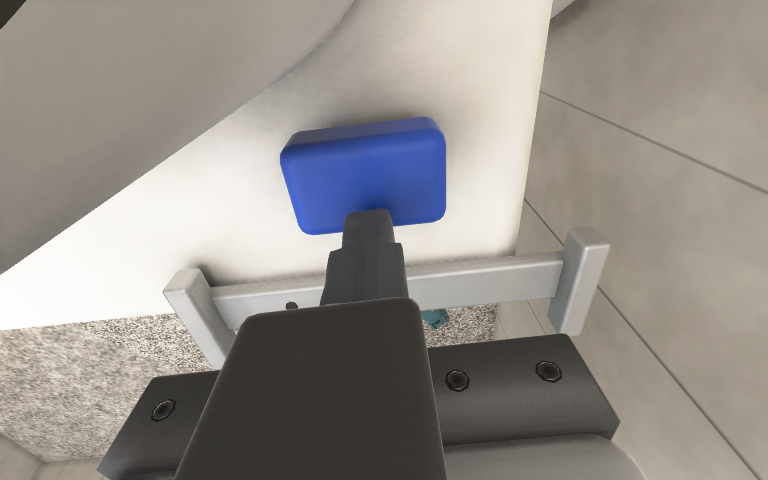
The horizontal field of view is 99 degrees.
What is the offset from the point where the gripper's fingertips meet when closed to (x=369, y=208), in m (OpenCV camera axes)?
(-0.001, -0.013, 0.007)

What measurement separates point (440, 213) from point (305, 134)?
0.258ft

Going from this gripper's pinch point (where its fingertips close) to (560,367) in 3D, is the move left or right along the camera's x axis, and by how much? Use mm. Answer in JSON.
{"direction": "right", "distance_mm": 41}

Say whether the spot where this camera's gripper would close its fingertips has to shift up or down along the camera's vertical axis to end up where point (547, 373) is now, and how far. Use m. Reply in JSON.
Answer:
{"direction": "down", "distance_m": 0.028}

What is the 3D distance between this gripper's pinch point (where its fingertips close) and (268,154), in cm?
9.3

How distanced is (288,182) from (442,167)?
74mm

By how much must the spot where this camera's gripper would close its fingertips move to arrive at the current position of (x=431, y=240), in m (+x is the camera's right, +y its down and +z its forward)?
(0.041, 0.003, 0.084)

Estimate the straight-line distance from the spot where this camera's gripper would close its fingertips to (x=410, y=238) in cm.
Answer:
8.6

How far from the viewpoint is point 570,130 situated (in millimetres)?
706

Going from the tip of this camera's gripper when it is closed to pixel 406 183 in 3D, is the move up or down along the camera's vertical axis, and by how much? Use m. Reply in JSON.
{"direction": "up", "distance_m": 0.025}

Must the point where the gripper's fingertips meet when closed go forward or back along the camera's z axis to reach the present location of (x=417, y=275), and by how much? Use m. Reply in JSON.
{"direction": "forward", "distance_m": 0.086}

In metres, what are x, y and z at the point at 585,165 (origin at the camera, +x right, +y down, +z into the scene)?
(0.408, -0.151, 0.666)

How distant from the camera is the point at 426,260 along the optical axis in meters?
0.252

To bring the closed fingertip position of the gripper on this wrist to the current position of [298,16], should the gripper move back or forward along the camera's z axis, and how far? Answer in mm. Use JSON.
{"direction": "back", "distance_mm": 98}

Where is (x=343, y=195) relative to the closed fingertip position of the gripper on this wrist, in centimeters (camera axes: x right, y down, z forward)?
(-1.4, -1.9, 0.2)

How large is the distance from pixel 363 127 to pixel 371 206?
3.9 cm

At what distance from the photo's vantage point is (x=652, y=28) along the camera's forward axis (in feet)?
1.547

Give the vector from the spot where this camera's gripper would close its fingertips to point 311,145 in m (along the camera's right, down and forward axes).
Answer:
(-0.027, -0.041, -0.007)

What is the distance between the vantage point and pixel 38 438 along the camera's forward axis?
6.168ft

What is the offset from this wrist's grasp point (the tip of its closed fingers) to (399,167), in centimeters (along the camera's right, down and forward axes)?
(1.3, -3.1, -0.5)
